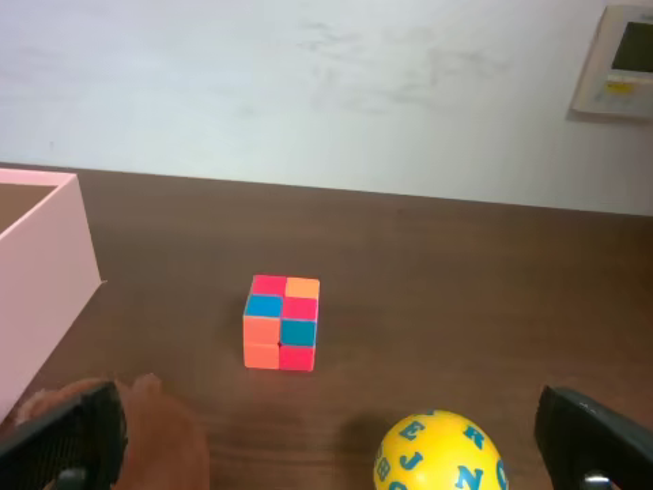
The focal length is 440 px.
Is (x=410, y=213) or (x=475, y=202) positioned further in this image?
(x=475, y=202)

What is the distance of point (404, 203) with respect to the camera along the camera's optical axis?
0.609 m

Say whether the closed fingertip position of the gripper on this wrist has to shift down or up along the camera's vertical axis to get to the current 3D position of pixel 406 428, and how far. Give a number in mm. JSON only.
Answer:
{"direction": "down", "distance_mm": 59}

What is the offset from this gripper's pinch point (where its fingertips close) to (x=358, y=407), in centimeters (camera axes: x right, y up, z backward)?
(2.0, -7.8, -20.9)

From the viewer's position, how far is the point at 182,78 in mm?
556

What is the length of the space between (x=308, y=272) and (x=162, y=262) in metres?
0.143

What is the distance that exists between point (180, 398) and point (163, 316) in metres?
0.089

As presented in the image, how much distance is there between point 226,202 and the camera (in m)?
0.563

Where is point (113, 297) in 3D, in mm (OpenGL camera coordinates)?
(-183, -45, -382)

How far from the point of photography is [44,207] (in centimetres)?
30.0

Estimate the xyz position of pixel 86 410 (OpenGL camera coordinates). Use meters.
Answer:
(-0.044, -0.030, -0.081)

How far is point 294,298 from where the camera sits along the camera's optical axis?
32.0cm

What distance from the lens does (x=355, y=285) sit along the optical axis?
43.0cm

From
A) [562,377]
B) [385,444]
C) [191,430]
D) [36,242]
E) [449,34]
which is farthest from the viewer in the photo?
[449,34]

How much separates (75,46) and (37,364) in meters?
0.412

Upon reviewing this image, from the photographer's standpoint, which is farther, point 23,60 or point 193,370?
point 23,60

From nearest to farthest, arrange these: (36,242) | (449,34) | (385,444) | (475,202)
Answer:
(385,444)
(36,242)
(449,34)
(475,202)

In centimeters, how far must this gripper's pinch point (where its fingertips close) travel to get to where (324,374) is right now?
24.1

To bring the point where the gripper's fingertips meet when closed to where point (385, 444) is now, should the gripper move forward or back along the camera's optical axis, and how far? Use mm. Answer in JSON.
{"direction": "forward", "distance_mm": 132}

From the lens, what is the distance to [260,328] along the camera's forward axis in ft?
1.015

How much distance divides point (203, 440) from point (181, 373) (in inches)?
2.38

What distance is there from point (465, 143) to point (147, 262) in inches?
16.77

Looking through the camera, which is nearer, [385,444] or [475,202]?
[385,444]

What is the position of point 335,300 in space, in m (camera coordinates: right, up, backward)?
(0.008, -0.051, -0.407)

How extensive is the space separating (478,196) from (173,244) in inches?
16.60

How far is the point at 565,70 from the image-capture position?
54.3 centimetres

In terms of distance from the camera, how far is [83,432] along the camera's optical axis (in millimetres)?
80
